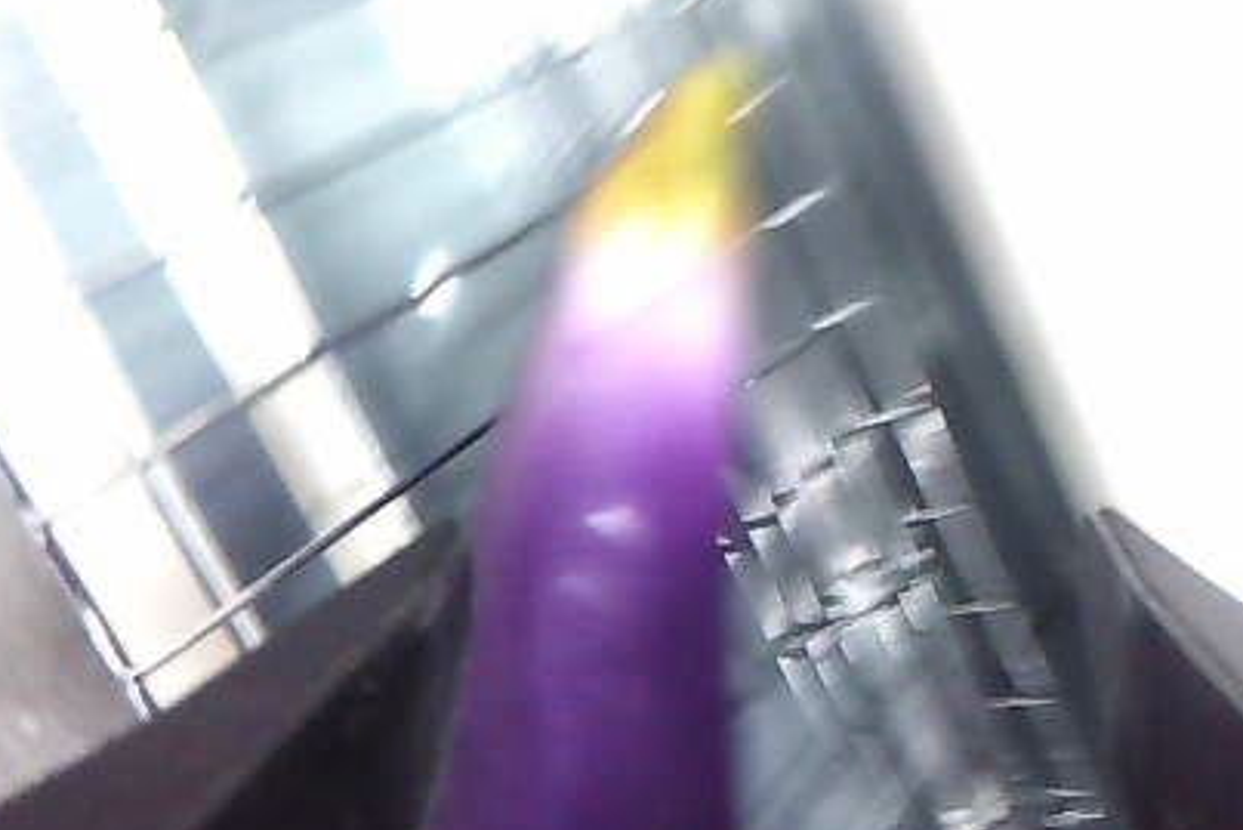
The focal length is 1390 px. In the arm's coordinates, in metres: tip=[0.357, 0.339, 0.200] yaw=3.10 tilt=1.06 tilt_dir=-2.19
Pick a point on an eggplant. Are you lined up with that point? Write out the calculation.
Eggplant: pixel (590, 637)
Going straight down, the gripper lands at: (46, 712)
Gap right in the picture ~ 0.024 m
Gap up in the picture ~ 0.002 m
Picture right, in the arm's axes = (cos(yaw), sin(yaw)) = (cos(3.10), sin(3.10)) = (-0.999, 0.042)
Picture up, in the arm's axes = (-sin(yaw), cos(yaw)) = (-0.042, -0.999)
Move = gap right * picture right + gap up * picture up = 0.024 * (-0.999, 0.042) + 0.002 * (-0.042, -0.999) = (-0.024, -0.001) m
Target = tip + move = (0.357, 0.339) + (-0.024, -0.001) = (0.333, 0.338) m
Length of the move = sqrt((-0.024)**2 + (-0.001)**2) = 0.024 m
Lined up (within 0.02 m)? 0.024 >= 0.02, so no
